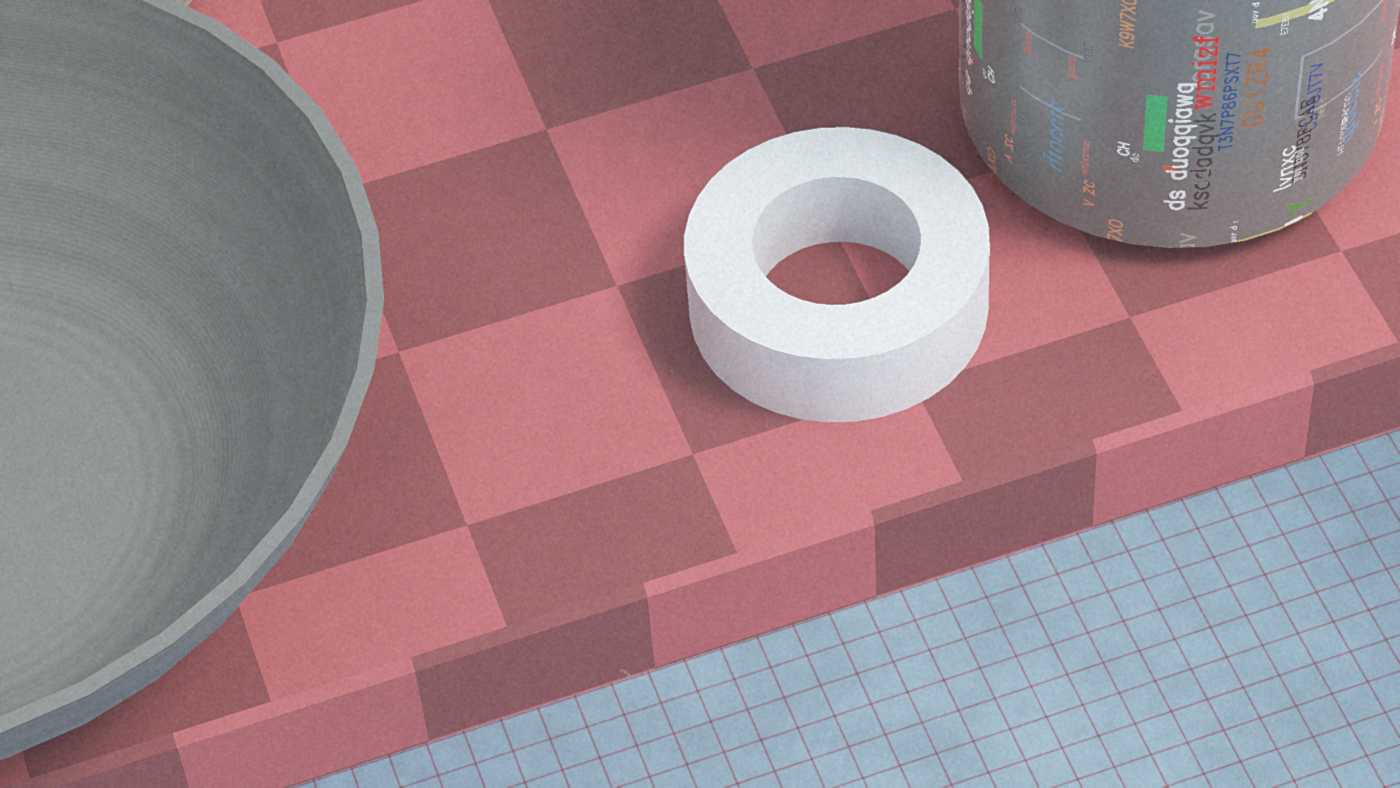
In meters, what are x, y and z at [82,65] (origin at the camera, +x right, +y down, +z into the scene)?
(-0.118, -0.063, 0.696)

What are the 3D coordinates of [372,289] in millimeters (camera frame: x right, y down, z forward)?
(-57, -18, 636)

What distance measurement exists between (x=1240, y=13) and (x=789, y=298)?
99mm

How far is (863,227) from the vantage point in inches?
27.79

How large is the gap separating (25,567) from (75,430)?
3.2 cm

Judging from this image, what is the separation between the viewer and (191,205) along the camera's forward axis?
69.1 centimetres

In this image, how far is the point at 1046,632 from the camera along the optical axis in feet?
5.881

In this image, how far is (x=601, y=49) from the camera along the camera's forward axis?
746mm

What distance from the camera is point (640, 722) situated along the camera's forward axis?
1.772 meters

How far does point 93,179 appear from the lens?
0.701 meters

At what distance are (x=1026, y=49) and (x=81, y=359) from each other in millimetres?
189

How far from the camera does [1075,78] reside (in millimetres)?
670

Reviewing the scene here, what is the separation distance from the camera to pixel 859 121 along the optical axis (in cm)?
73.0

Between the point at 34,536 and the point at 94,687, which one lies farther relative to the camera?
the point at 34,536

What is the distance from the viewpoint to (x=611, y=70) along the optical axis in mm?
742

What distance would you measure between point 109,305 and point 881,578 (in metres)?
0.157

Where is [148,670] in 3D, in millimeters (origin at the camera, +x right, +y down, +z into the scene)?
(-91, 45, 597)

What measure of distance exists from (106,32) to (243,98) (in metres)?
0.034

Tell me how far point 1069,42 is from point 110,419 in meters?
0.193

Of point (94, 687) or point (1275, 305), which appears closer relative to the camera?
point (94, 687)
